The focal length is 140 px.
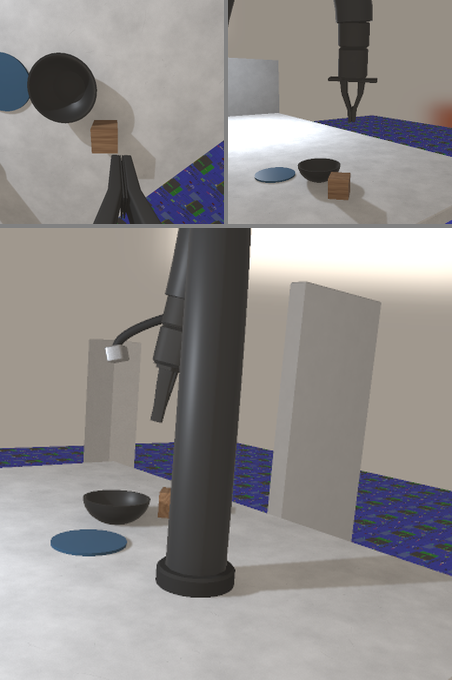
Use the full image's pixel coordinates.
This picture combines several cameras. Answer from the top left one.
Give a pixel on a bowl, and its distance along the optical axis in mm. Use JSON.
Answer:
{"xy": [62, 88], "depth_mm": 233}

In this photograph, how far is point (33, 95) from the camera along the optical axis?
0.687 feet

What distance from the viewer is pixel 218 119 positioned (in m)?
0.25

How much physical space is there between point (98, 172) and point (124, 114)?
0.428 feet

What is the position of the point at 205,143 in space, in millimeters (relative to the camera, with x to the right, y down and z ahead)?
(168, 56, 261)

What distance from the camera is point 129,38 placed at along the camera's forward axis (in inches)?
8.45

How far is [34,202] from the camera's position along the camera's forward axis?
308 millimetres

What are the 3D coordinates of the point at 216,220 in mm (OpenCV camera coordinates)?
(864, 890, 1204)

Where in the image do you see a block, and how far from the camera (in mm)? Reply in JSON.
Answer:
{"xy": [105, 136], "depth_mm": 216}

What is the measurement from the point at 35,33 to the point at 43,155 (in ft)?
0.71

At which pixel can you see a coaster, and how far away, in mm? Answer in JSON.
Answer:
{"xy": [0, 81], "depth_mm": 232}

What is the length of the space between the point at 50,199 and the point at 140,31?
36.6 centimetres

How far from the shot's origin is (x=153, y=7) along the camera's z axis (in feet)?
0.67

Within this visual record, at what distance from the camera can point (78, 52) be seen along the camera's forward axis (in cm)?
22.1

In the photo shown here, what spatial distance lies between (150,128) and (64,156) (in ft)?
0.56

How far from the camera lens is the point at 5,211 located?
31.6cm

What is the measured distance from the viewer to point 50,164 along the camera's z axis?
0.28 m
